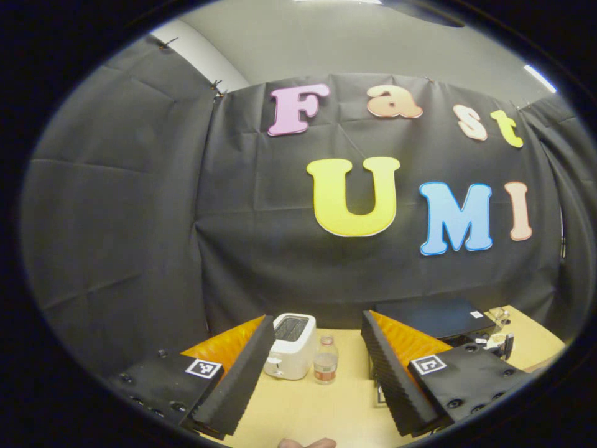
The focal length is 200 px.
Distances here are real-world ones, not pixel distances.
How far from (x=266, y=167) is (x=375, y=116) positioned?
0.524 metres

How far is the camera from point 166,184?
628mm

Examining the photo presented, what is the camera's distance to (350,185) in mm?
715

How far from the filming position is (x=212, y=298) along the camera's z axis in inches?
31.99

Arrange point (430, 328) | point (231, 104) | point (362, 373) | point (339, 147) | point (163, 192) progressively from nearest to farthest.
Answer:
1. point (430, 328)
2. point (362, 373)
3. point (163, 192)
4. point (339, 147)
5. point (231, 104)

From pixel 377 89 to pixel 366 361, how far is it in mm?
1230

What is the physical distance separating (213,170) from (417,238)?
90.6 centimetres

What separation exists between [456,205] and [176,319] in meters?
1.200

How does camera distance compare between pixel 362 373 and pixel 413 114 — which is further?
pixel 413 114

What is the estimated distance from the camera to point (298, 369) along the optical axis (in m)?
0.412

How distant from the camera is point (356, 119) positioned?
699 millimetres

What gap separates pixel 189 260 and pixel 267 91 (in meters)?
0.978

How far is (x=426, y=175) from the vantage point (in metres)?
0.634

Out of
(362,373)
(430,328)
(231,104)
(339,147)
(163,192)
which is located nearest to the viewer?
(430,328)

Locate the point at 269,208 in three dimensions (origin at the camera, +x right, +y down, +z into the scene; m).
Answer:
(-0.113, -0.067, 0.769)

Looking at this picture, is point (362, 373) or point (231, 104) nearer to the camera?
point (362, 373)

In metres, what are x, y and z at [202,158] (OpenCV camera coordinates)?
(-0.456, -0.348, 0.813)

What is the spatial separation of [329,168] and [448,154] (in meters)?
0.513

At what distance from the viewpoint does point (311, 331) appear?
51.7cm

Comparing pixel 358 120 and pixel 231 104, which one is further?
pixel 231 104

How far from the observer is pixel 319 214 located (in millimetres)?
722

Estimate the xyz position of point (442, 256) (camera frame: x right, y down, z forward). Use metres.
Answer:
(0.554, 0.143, 0.614)

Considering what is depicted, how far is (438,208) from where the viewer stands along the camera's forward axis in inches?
24.40
